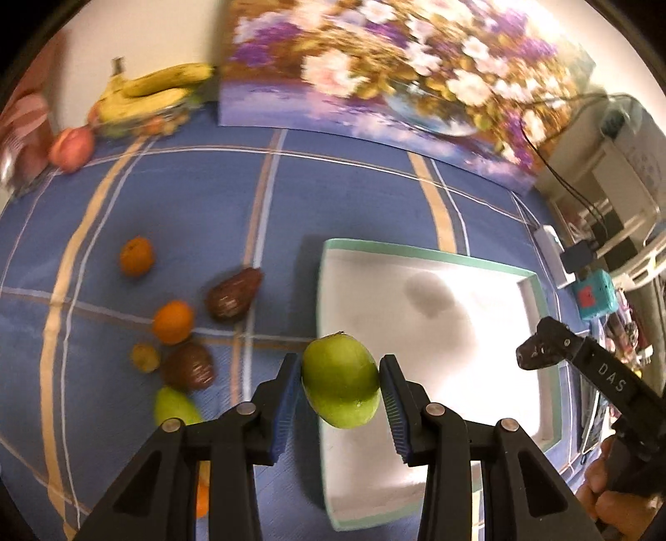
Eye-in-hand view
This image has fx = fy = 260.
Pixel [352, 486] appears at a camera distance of 16.0 centimeters.
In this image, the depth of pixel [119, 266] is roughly 18.2 centimeters.
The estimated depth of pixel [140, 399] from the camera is 14.8 centimeters.
